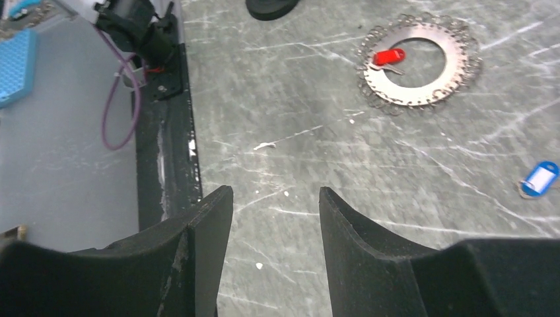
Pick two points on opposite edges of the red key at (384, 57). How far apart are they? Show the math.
Physical size ~ 4.8 cm
Opposite edges: (372, 60), (404, 53)
Apparent size = sqrt((404 - 372)**2 + (60 - 53)**2) = 33 px
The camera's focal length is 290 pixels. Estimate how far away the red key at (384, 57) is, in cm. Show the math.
Distance from the camera = focal length * physical size / apparent size = 290 * 4.8 / 33 = 42.2 cm
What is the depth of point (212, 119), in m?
0.50
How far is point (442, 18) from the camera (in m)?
0.43
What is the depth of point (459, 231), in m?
0.34
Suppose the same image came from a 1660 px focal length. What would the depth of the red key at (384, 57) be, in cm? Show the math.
Distance from the camera = focal length * physical size / apparent size = 1660 * 4.8 / 33 = 241.5 cm
